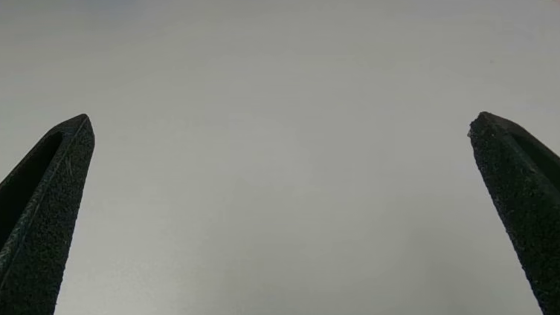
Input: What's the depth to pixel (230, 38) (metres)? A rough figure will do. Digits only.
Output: 0.41
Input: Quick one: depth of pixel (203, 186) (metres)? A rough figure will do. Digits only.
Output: 0.28
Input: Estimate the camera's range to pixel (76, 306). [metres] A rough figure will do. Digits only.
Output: 0.23
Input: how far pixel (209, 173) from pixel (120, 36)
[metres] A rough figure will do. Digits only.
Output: 0.20
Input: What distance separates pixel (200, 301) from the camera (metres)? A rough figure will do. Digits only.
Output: 0.23
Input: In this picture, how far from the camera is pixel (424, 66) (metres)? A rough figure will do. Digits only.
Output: 0.37
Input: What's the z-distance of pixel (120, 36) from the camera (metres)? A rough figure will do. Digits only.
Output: 0.42
